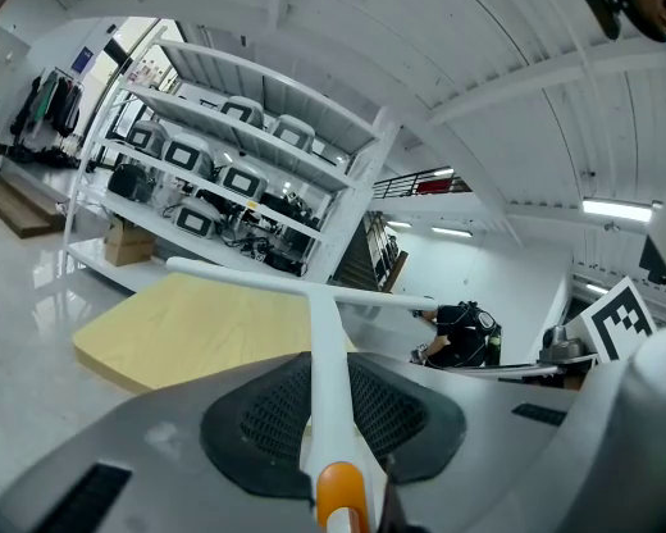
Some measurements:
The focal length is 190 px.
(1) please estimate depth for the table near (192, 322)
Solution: The camera is 1.1 feet from the table near (192, 322).
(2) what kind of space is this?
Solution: indoor workshop or lab
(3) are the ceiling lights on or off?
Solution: The ceiling lights are on.
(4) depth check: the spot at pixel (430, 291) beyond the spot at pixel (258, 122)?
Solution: yes
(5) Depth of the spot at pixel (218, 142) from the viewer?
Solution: Approximately 4.2 feet.
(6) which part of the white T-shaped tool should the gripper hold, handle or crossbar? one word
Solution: handle
